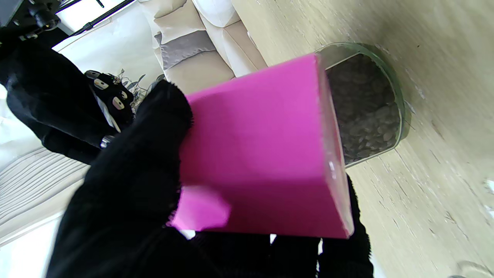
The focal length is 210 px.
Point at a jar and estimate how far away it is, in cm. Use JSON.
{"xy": [364, 84], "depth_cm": 16.1}
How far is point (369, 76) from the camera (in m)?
0.161
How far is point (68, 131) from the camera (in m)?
0.167
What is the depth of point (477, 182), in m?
0.137
